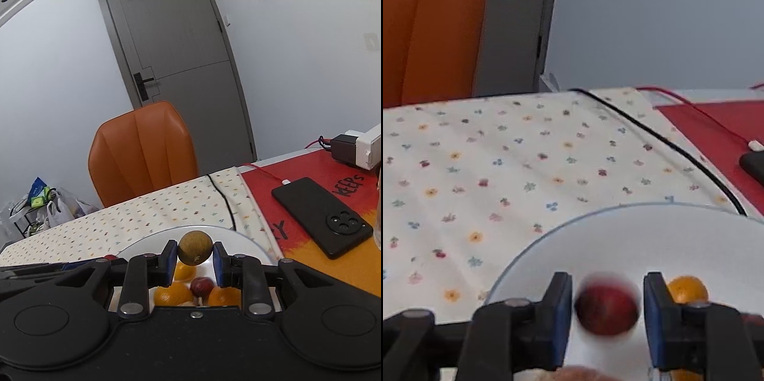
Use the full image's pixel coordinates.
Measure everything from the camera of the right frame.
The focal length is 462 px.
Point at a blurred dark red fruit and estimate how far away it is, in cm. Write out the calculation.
Position in the image: (606, 309)
Opposite edges: (606, 279), (606, 337)
Size in pixels = 337 - 279 = 58 px
Physical size: about 1.9 cm
Depth = focal length * physical size / size in pixels = 462 * 1.9 / 58 = 15.1 cm
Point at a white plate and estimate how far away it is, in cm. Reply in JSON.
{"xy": [617, 238], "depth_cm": 24.1}
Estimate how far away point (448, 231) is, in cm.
26.3
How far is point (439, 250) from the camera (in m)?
0.250
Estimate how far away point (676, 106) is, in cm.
46.0
